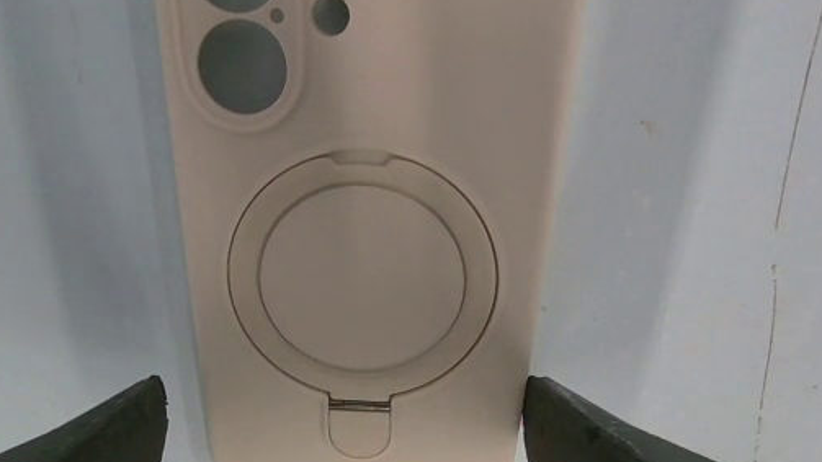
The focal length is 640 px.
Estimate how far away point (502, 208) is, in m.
0.13
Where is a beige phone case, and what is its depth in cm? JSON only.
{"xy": [368, 75], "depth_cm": 11.7}
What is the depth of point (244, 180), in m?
0.13
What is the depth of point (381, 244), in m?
0.13
